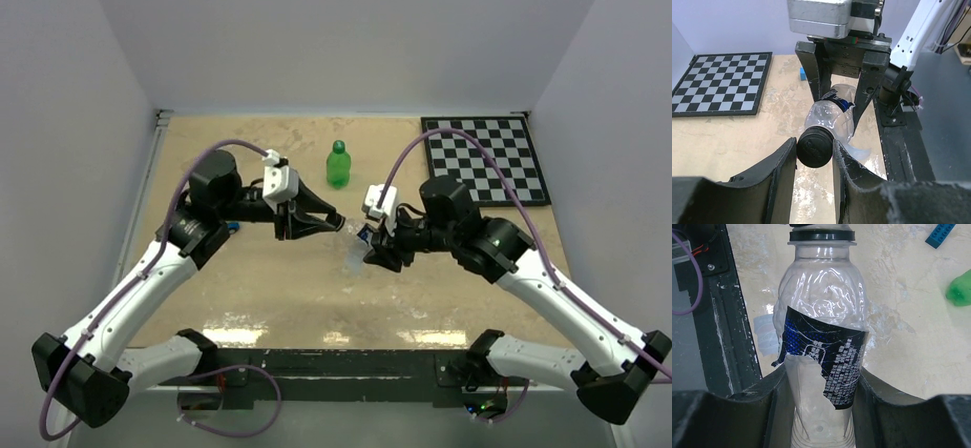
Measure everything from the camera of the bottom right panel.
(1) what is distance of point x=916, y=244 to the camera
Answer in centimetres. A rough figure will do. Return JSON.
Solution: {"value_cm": 42}
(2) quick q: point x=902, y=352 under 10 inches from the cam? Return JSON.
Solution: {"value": false}
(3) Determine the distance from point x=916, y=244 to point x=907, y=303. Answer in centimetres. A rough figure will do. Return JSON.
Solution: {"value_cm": 14}
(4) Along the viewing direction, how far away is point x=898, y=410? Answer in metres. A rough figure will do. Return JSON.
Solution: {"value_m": 0.05}
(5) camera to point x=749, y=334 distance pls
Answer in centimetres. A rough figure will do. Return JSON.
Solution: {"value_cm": 39}
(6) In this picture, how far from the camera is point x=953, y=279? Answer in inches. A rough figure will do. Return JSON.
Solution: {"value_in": 16}
